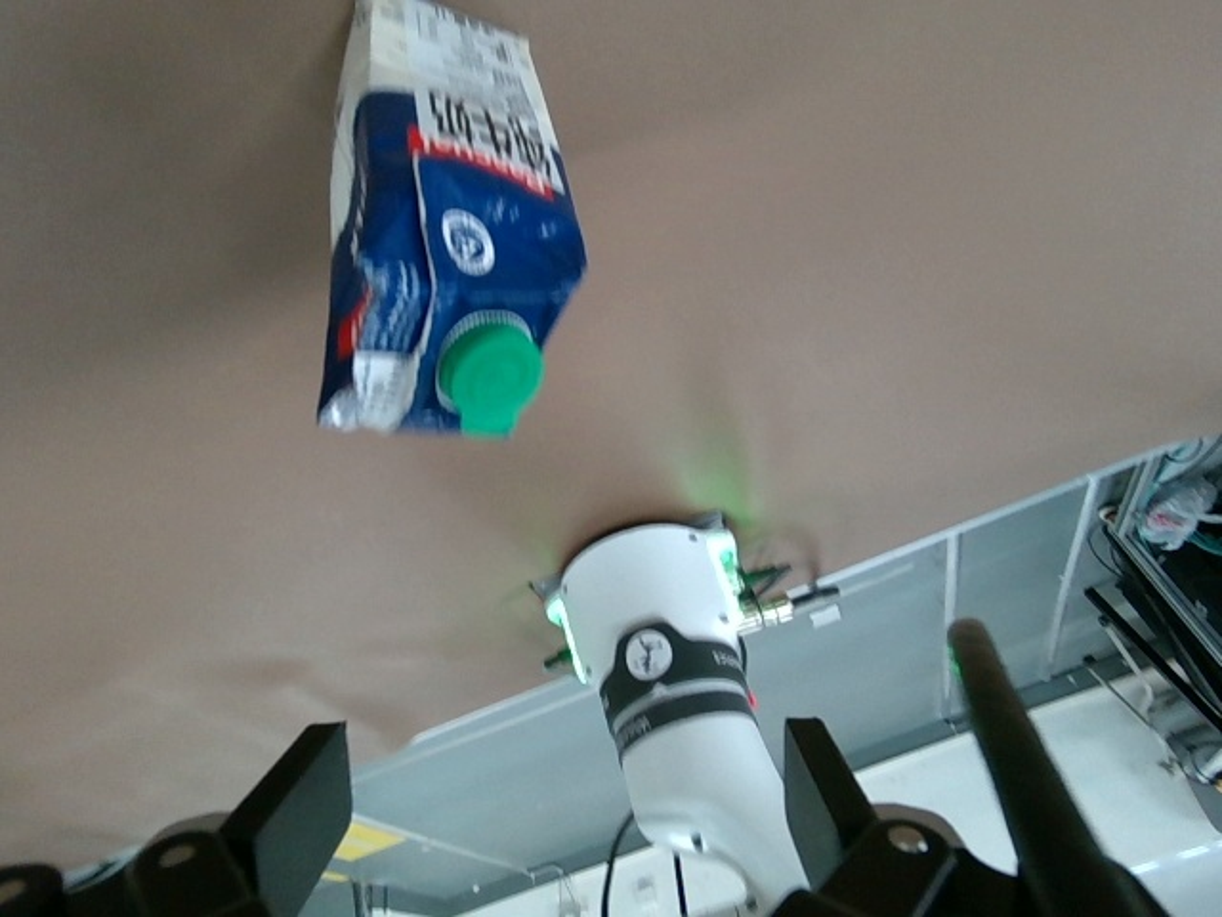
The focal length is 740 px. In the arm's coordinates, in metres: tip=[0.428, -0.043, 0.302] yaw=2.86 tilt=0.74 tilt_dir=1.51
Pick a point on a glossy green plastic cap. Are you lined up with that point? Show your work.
Glossy green plastic cap: at (489, 375)
Where the gripper would land if lowered vertically: (510, 413)
Error right in the image ≈ -0.004 m
Error up in the image ≈ 0.015 m
Image right, in the arm's axes = (cos(yaw), sin(yaw)) = (cos(2.86), sin(2.86)) = (-0.961, 0.278)
Image up, in the arm's axes = (-sin(yaw), cos(yaw)) = (-0.278, -0.961)
Move = error right × image right + error up × image up = -0.004 × (-0.961, 0.278) + 0.015 × (-0.278, -0.961) = (0.000, -0.016) m
Target = tip + move = (0.428, -0.043) + (0.000, -0.016) = (0.428, -0.059) m
Distance to move = √(0.000² + (-0.016)²) = 0.016 m
Lined up (within 0.02 m)? 0.016 < 0.02, so yes
